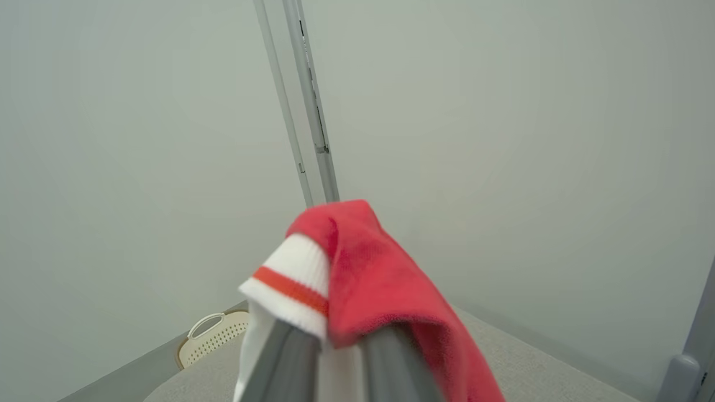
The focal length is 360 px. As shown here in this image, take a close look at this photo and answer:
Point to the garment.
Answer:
[370, 267]

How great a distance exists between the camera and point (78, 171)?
2.241 feet

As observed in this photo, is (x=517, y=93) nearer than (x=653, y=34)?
No

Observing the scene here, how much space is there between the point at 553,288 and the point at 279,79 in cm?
74.4

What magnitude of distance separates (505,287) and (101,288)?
882 millimetres

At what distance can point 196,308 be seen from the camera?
87.4 cm

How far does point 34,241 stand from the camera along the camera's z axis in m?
0.662

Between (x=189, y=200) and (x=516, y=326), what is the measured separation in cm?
77.8

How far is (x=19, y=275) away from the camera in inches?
25.78

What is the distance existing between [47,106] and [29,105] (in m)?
0.029

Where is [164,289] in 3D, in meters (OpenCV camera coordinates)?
(-0.477, 0.219, 0.830)

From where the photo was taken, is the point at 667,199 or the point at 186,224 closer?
the point at 667,199

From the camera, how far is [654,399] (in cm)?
58.6

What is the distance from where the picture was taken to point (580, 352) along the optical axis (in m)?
0.675

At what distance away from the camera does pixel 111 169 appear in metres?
0.717

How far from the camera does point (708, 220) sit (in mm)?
448

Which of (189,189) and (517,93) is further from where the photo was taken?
(189,189)

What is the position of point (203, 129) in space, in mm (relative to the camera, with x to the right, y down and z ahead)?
(-358, -166, 803)
